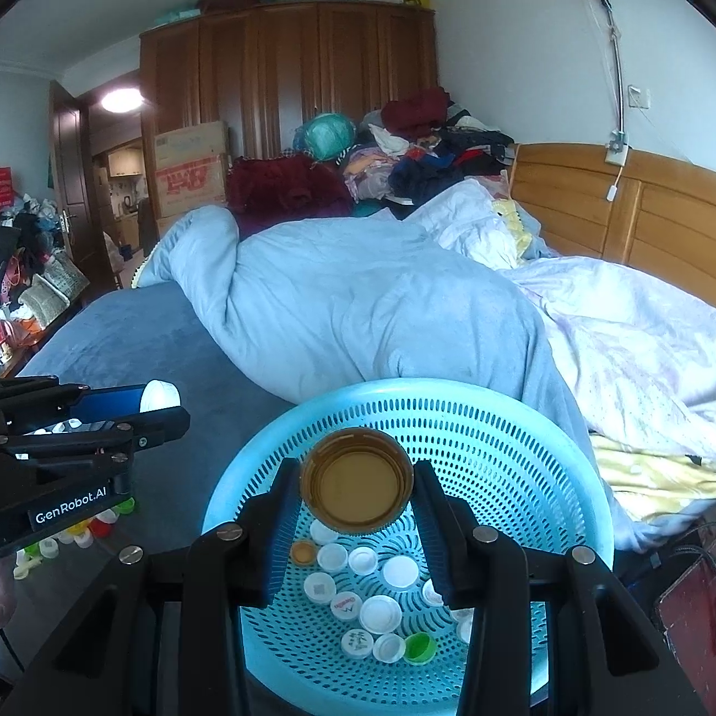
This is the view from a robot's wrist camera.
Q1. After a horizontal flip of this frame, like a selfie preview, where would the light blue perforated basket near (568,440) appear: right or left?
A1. left

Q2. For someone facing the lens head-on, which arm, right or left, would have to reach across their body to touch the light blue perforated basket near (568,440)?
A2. right

